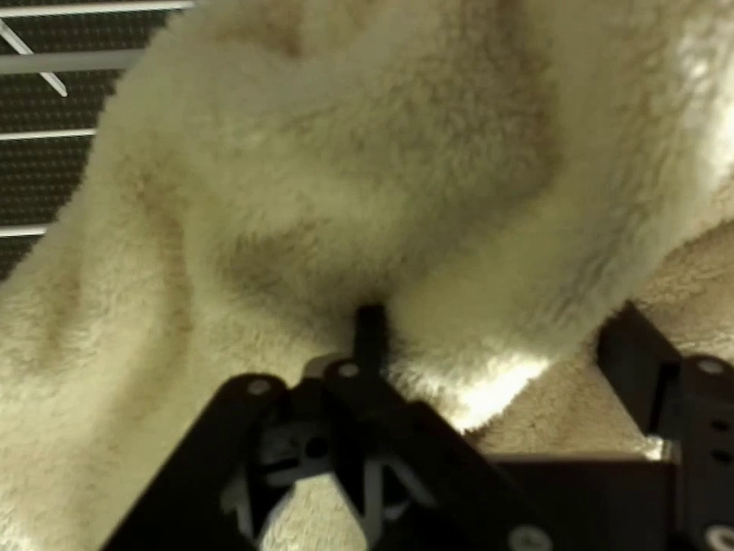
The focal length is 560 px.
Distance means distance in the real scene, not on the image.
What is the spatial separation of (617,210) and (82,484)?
0.186 metres

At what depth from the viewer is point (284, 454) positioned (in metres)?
0.115

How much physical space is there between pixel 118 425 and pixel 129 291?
0.052 meters

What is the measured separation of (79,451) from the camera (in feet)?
0.607

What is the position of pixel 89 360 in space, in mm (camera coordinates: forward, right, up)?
(162, -78, -24)

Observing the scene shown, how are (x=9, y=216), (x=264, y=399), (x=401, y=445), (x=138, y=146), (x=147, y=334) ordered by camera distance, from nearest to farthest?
(x=401, y=445)
(x=264, y=399)
(x=138, y=146)
(x=147, y=334)
(x=9, y=216)

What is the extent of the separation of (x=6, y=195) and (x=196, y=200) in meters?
1.307

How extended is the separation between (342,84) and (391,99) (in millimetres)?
10

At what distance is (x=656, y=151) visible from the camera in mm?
89

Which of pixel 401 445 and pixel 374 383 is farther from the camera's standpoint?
pixel 374 383

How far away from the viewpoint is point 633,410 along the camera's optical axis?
0.470 feet

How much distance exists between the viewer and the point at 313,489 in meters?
0.153

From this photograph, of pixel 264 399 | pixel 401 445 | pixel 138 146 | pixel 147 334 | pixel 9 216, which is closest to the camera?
pixel 401 445

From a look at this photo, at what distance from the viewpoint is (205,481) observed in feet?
0.293

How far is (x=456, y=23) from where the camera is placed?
0.304ft

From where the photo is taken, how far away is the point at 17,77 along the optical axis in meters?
1.091

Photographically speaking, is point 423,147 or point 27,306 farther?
point 27,306

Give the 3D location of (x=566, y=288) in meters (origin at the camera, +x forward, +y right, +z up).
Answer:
(0.108, 0.039, -0.002)

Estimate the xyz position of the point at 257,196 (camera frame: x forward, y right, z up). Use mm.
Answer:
(122, -24, 17)

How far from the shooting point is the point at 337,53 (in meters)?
0.105

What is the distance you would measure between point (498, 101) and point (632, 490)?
0.224ft

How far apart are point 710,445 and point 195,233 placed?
0.115m
